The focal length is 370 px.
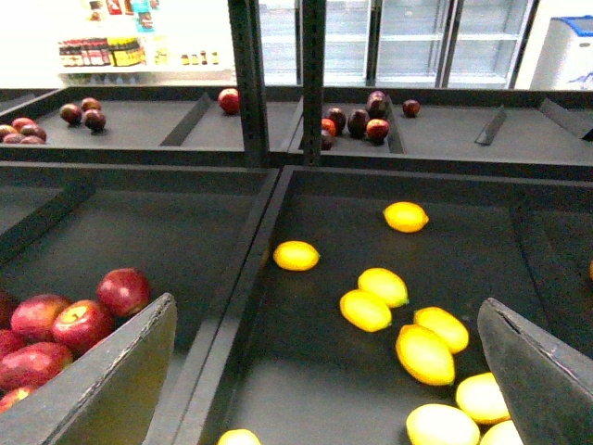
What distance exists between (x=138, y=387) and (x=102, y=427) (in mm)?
12

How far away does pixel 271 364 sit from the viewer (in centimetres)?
55.2

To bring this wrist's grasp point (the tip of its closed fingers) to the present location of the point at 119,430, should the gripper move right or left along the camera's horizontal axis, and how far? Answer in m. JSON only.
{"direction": "left", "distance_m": 0.044}

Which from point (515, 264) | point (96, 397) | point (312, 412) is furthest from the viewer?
point (515, 264)

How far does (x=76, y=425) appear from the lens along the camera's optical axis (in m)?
0.061

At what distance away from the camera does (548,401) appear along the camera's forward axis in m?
0.076

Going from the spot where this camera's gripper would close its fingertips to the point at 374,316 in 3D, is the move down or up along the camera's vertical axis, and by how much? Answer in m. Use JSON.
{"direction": "down", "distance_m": 0.118}

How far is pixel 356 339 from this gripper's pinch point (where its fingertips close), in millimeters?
515

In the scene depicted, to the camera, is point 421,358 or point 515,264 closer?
point 421,358

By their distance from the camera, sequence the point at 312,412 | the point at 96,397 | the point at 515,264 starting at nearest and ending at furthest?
the point at 96,397 < the point at 312,412 < the point at 515,264

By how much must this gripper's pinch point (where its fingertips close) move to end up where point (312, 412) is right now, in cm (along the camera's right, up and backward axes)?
(1.3, -22.6, -39.3)

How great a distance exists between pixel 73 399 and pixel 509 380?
0.093 m

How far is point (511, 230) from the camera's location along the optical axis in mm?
818

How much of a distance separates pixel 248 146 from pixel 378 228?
0.376 meters

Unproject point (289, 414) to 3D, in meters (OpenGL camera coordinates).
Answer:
(-0.010, -0.252, -0.492)

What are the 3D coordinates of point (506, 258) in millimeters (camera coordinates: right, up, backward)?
(422, -63, -739)

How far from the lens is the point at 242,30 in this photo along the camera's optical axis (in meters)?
0.765

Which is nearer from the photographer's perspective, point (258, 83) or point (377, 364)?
point (377, 364)

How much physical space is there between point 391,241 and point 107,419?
762mm

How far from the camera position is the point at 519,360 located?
0.084m

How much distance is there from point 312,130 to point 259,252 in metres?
0.394

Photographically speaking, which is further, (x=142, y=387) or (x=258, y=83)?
(x=258, y=83)

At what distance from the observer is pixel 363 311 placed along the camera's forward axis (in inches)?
23.02

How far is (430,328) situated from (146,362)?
53.2 centimetres

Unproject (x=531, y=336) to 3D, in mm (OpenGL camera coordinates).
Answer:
(52, -24, -81)

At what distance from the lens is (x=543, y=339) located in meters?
0.080

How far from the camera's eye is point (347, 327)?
1.980 ft
